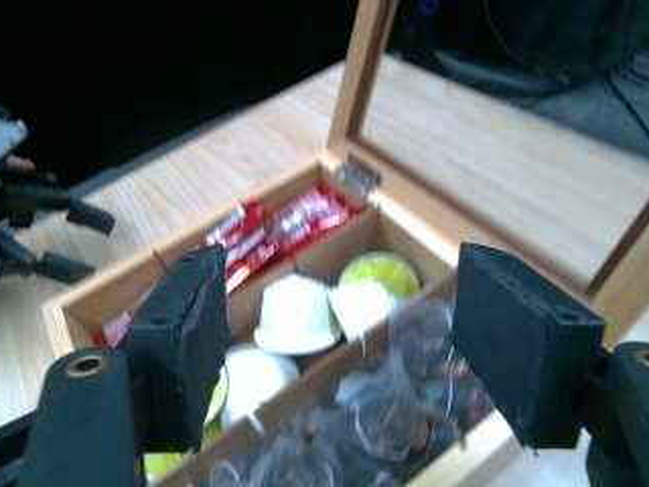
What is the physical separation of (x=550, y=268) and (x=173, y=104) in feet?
4.141

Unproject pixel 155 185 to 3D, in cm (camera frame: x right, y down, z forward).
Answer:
(-18.4, -6.3, 46.8)

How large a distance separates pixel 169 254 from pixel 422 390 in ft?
0.614

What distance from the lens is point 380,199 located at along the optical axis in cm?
29.8

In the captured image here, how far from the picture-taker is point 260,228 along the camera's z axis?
29.6cm

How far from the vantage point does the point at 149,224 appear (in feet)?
1.406

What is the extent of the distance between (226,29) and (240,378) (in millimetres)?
1264

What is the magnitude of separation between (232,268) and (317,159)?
0.112m

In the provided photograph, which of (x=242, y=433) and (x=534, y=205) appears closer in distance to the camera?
(x=242, y=433)

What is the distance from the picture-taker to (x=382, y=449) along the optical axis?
0.658ft

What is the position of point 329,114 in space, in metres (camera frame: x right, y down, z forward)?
(0.005, -0.149, 0.510)

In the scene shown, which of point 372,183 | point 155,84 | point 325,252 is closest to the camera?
point 325,252

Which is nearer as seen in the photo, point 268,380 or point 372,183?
point 268,380

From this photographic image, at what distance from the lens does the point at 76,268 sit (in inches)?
13.51

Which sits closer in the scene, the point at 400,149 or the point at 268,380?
the point at 268,380

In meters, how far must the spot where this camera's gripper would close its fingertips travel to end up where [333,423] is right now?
0.124

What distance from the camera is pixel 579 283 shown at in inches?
8.60

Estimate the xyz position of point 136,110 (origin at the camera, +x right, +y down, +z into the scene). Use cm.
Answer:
(-53.1, -37.6, 121.5)

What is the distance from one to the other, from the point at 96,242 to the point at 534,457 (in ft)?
1.314

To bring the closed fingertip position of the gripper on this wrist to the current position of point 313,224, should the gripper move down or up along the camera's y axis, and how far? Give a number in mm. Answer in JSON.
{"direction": "up", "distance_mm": 22}

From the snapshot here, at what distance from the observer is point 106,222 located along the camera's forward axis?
0.393m

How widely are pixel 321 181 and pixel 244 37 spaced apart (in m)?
1.148

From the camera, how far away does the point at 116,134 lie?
1212 millimetres

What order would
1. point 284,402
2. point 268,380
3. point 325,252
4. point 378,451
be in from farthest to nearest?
point 325,252, point 268,380, point 284,402, point 378,451

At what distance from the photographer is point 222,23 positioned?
1249 mm

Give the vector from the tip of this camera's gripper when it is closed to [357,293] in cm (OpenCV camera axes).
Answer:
(1.6, 2.1, 14.9)

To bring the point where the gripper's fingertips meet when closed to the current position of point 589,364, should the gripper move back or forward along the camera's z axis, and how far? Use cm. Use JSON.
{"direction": "back", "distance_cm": 3.9}
